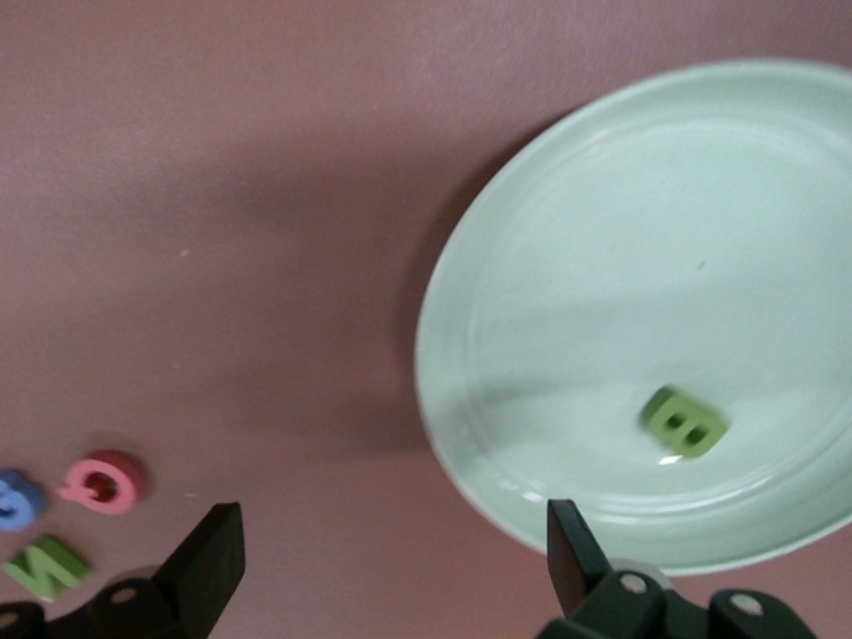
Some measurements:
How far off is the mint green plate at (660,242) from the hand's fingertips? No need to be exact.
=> 0.13m
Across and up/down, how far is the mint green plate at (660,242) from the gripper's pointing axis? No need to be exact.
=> 0.10m right; 0.09m up
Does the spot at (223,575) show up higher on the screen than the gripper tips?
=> no
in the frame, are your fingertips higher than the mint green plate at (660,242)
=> no
